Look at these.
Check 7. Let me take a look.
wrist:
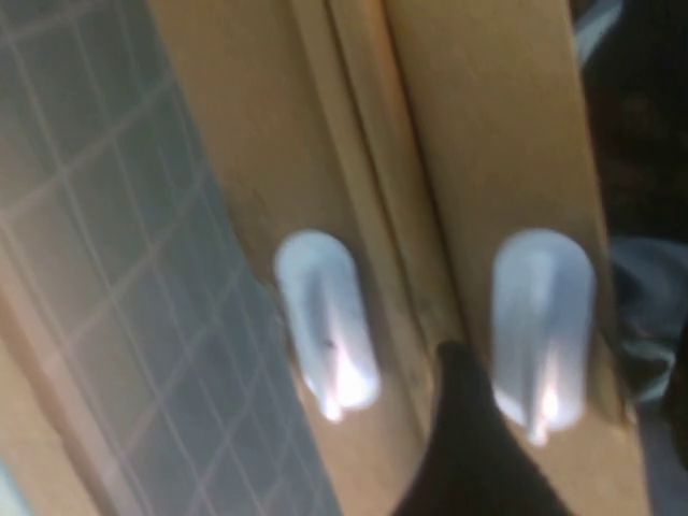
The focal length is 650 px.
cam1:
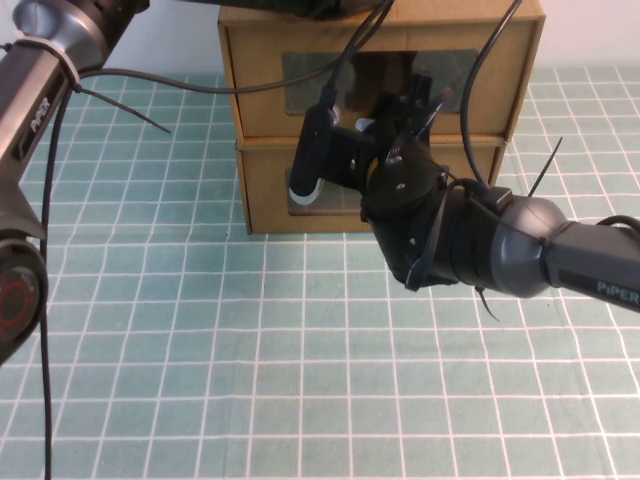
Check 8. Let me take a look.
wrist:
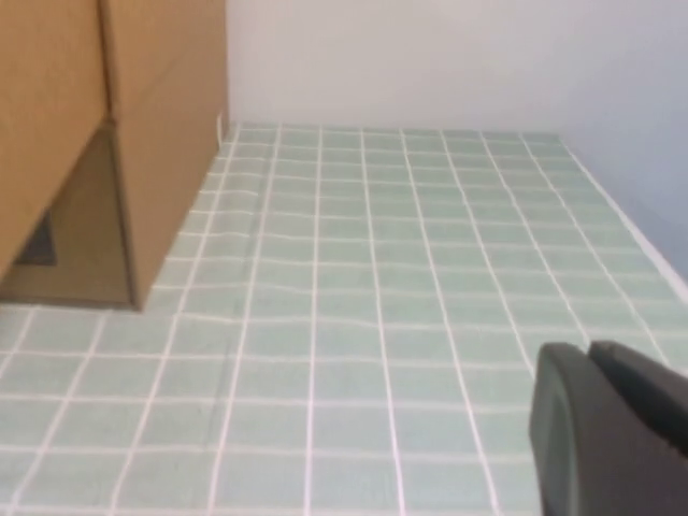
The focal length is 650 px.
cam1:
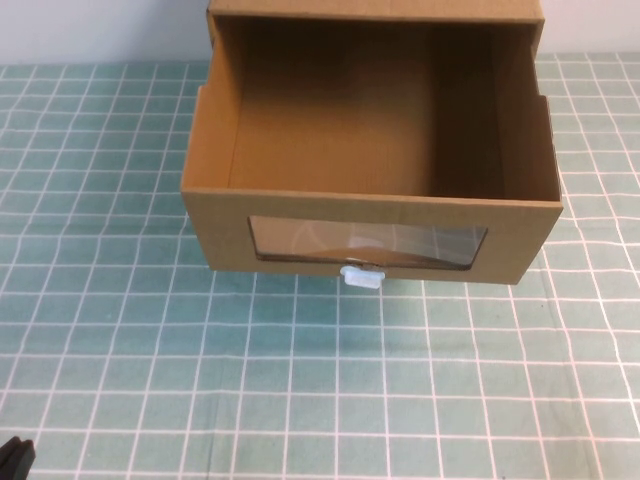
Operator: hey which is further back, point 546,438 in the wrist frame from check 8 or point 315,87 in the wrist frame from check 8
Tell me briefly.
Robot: Point 315,87 in the wrist frame from check 8 is further away.
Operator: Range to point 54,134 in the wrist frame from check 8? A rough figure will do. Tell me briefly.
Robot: It's roughly 313 millimetres from the lens.
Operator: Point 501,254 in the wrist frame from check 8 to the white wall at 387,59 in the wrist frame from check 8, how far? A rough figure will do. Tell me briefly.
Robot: I get 282 millimetres.
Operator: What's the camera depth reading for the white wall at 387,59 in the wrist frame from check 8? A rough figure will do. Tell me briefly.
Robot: Somewhere near 703 millimetres.
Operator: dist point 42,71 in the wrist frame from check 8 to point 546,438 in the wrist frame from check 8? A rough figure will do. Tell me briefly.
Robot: I get 279 millimetres.
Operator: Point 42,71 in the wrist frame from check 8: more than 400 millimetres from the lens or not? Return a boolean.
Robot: False
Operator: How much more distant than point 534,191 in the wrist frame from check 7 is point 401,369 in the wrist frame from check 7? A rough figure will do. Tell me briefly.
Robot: It's 24 millimetres farther away.
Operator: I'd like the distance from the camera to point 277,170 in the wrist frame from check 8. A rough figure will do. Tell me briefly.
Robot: Close to 650 millimetres.
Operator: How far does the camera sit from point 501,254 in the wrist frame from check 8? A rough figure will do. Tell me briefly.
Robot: 537 millimetres from the camera.
